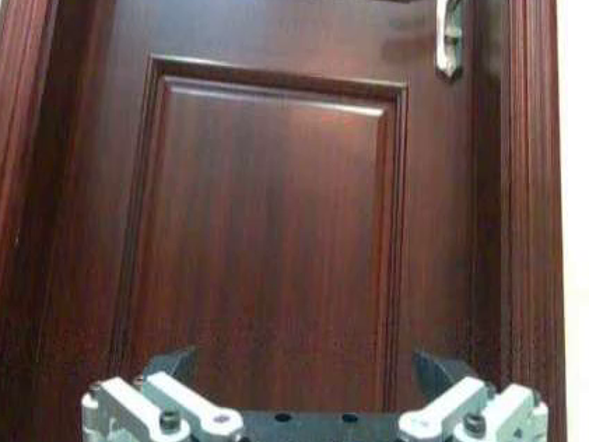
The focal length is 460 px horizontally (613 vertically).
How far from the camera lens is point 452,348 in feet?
2.367

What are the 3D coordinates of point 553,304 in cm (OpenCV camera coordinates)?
(34.4, 8.2, 61.2)

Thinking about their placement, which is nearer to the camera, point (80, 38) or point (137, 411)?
point (137, 411)

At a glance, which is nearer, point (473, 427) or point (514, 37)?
point (473, 427)

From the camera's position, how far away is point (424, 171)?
0.767m

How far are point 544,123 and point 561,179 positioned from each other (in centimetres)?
6.6

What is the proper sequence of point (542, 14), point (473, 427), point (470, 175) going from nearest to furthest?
1. point (473, 427)
2. point (542, 14)
3. point (470, 175)

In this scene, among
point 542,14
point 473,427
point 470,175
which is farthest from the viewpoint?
point 470,175

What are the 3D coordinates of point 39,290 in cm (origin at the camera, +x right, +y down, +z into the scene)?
(-39.7, 8.1, 70.2)

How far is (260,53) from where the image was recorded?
79.7 cm

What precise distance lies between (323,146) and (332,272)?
161 millimetres

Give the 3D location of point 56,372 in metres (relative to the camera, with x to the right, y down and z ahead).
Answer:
(-0.373, 0.178, 0.708)

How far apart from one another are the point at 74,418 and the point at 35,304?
146mm

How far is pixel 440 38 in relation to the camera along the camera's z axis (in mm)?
793

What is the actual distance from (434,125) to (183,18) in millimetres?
461

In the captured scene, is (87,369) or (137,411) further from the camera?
(87,369)

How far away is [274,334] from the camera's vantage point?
2.392ft

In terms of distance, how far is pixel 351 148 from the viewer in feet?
2.542

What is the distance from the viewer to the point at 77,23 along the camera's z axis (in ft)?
2.472

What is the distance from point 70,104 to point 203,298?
33.0cm

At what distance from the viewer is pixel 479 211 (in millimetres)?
732

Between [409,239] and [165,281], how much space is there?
0.400 meters

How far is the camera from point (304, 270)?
744mm
